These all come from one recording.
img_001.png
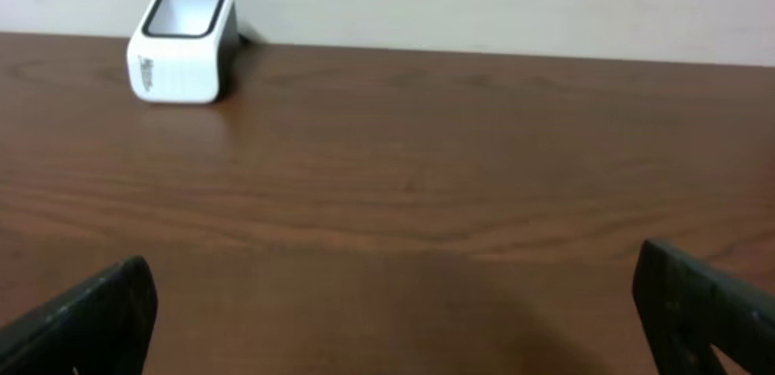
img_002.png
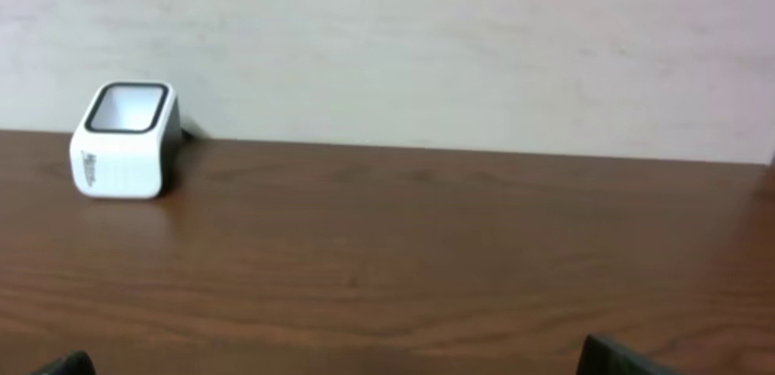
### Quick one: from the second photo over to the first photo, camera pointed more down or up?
down

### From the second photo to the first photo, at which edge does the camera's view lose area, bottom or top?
top

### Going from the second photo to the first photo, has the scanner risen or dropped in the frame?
risen

